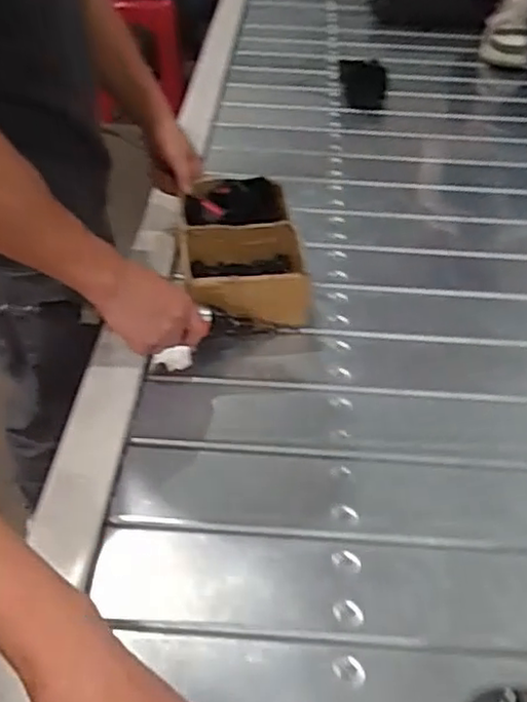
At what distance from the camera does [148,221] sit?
1.159m

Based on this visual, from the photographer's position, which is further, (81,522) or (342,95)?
(342,95)

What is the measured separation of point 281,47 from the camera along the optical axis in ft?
5.760

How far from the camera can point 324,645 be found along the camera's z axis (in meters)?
0.607

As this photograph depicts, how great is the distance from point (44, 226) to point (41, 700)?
462 millimetres

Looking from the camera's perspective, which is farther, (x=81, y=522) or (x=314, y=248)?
(x=314, y=248)

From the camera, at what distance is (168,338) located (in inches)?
30.73

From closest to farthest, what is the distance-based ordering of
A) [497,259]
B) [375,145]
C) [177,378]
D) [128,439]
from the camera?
[128,439] < [177,378] < [497,259] < [375,145]

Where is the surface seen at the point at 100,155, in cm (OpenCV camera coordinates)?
(-22.6, -27.1, 97.4)

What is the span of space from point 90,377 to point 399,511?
1.289ft

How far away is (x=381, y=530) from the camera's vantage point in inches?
27.37

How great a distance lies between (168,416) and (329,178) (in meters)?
0.662

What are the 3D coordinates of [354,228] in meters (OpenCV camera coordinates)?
(0.149, -0.200, 1.147)

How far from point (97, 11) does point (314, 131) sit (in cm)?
59.1

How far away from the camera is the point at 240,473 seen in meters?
0.744

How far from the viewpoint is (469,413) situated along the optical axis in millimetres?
832

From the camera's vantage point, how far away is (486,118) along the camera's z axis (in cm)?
160.3

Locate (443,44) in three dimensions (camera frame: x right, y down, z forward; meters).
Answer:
(0.502, -0.856, 1.945)

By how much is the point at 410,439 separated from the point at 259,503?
0.191 meters

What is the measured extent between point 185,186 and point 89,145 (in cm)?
14.7

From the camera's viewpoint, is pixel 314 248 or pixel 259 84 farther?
pixel 259 84

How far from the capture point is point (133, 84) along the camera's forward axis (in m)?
1.006

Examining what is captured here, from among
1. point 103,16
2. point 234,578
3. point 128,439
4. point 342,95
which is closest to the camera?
point 234,578
